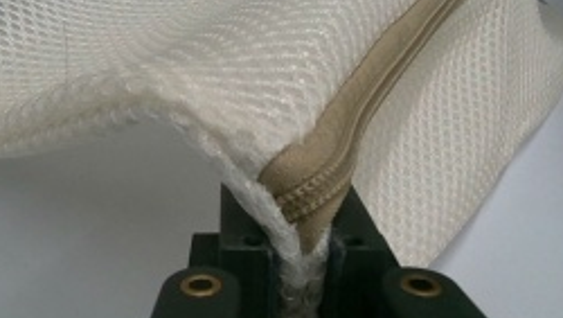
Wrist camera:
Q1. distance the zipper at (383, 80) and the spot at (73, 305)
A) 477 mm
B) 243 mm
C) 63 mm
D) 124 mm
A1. D

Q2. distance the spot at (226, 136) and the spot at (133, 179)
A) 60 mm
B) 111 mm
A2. B

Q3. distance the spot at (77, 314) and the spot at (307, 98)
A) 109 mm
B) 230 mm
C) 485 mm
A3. A

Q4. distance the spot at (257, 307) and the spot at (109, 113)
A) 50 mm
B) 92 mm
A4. A

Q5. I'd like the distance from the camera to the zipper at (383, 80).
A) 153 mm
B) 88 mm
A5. A

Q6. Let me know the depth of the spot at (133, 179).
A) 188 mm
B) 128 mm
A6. A

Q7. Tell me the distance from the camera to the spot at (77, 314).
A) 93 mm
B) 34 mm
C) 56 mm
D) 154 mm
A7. D

